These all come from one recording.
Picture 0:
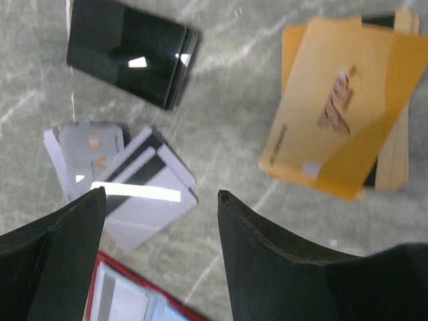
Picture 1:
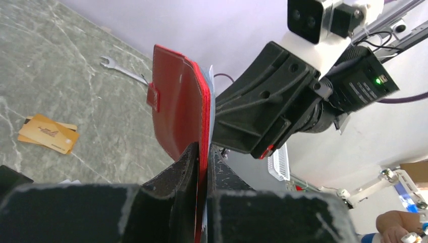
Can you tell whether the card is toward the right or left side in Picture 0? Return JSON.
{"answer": "right"}
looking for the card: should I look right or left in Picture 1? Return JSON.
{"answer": "left"}
